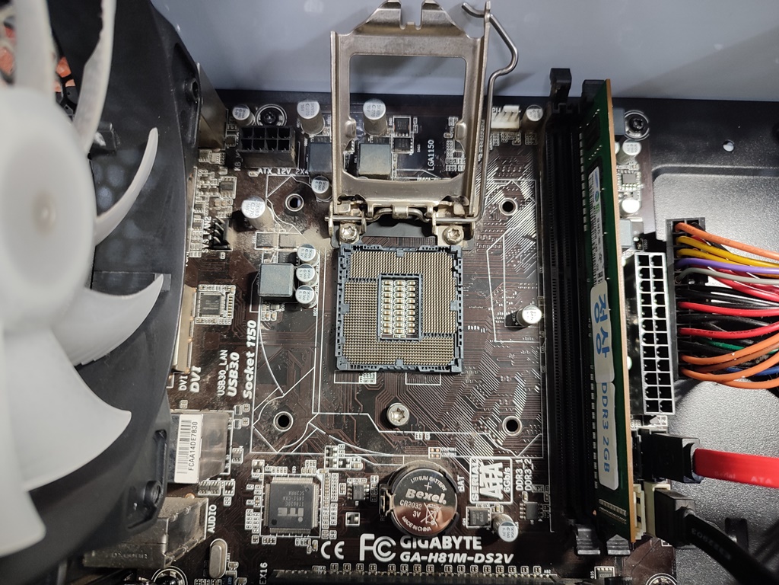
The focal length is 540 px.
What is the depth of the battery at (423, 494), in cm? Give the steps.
Edge pixels: (380, 499), (458, 500)
True size ≈ 2.5 cm
Size in pixels = √((458 − 380)² + (500 − 499)²) = 78 px
Depth = focal length × true size / size in pixels = 540 × 2.5 / 78 = 17.3 cm
